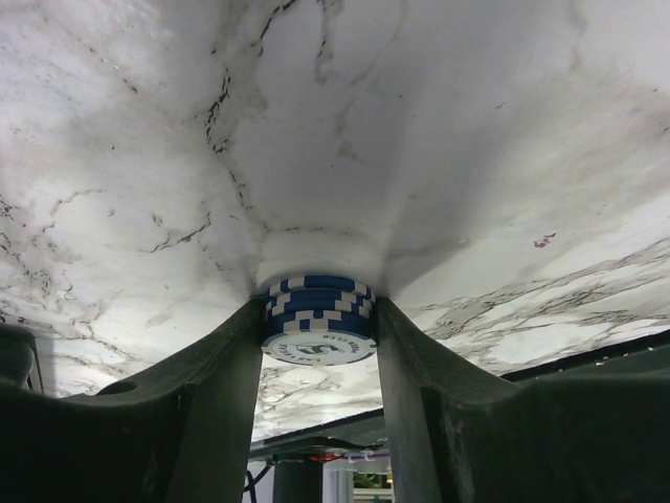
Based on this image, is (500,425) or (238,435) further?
(238,435)

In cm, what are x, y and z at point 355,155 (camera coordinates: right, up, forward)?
(0.4, 2.0, 8.6)

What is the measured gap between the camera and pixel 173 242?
114 mm

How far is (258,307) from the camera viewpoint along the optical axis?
134 millimetres

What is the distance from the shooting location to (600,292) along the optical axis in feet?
0.469

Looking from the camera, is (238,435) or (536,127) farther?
(238,435)

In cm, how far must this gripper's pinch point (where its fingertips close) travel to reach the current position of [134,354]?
11.1

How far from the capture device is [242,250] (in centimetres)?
11.8

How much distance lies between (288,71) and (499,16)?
34mm

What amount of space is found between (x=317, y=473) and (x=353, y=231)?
496 millimetres

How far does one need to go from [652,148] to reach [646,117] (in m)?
0.010

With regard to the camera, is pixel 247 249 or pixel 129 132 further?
pixel 247 249

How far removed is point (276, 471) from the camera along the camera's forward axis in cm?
51.1

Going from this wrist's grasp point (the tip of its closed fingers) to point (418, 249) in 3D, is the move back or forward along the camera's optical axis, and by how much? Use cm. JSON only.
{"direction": "back", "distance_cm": 3.1}

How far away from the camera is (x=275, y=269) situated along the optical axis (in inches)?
5.04

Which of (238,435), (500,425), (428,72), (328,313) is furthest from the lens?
(328,313)

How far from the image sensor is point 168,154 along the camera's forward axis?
0.281ft

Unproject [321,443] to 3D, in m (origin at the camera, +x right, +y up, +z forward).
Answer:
(-0.018, -0.210, 0.453)

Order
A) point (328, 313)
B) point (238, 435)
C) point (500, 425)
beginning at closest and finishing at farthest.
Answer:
point (500, 425) < point (238, 435) < point (328, 313)

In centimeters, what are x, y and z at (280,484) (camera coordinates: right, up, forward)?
(-7.1, -28.3, 50.1)

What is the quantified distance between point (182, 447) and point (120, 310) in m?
0.104

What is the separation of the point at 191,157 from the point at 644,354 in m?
0.234

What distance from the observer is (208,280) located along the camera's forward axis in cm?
13.3

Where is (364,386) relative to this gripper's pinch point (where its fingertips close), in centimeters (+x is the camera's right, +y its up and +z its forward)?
(2.3, -6.2, 10.4)

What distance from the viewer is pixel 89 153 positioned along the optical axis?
8.5cm

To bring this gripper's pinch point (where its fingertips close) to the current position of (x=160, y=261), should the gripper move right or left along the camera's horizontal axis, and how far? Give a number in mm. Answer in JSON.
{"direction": "left", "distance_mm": 47}

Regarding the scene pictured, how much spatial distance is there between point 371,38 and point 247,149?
1.32 inches
